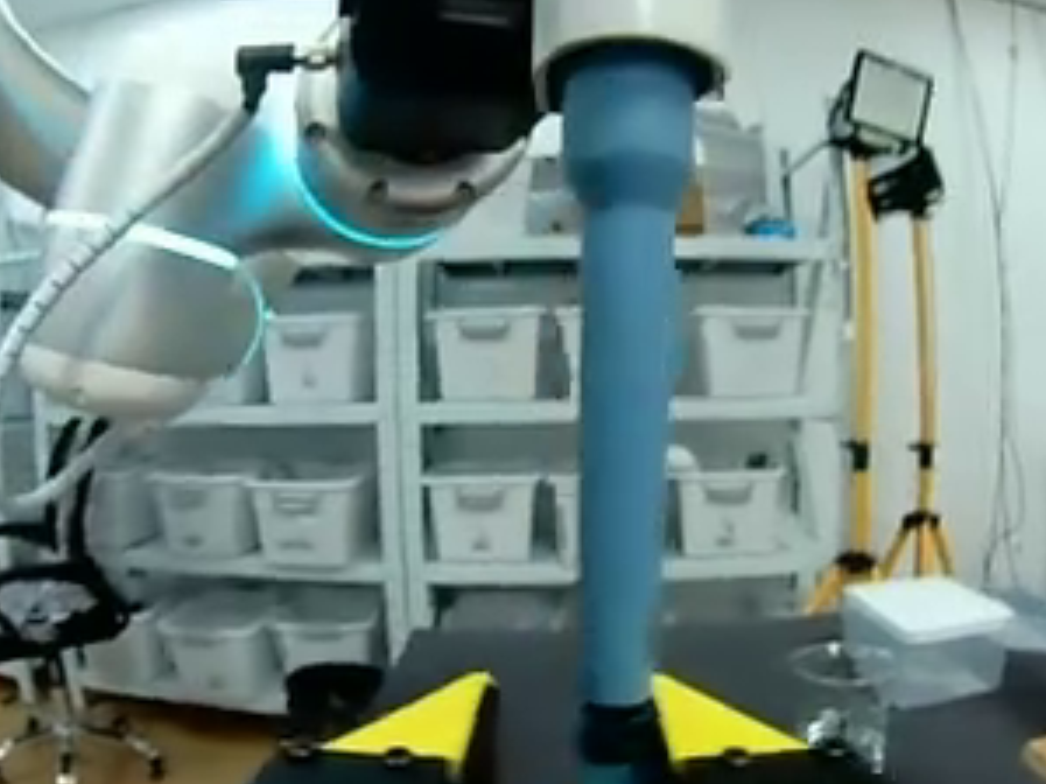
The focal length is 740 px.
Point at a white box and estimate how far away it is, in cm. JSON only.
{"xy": [481, 509], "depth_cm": 185.1}
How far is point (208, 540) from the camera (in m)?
1.836
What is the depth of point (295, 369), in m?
1.849
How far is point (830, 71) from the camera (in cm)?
235.1
